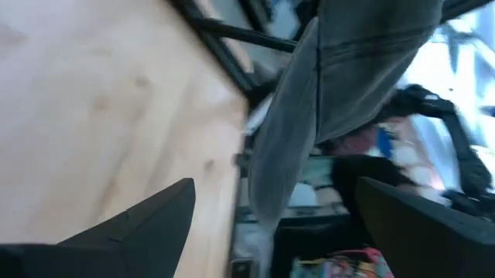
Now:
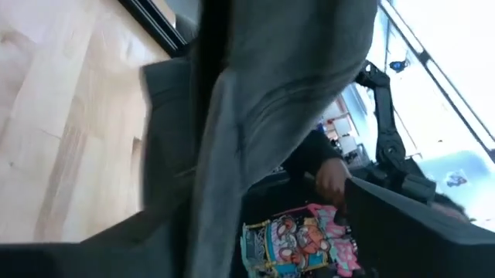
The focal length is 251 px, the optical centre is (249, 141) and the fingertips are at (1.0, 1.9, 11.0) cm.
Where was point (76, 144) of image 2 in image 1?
[166, 161]
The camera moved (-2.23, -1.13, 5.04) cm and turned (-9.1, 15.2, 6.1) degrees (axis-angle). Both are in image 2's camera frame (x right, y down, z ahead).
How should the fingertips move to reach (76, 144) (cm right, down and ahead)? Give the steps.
Match in image 1: (166, 161)
Lens distortion: small
With the camera's turn undone = (166, 161) rotated by (9.1, -15.2, -6.1) degrees = (84, 135)
Disparity in y = 135 - 144 = -9 px, too small to triangulate
Depth ≈ 27.8 cm
Right of the camera ≈ -19.4 cm
Down from the camera ≈ 0.4 cm
From the fingertips = (right, down, depth) - fingertips = (-19.4, 0.4, 27.8) - (1.0, 1.9, 11.0) = (-20.4, -1.5, 16.8) cm
If I closed now, would that point be between the fingertips? no
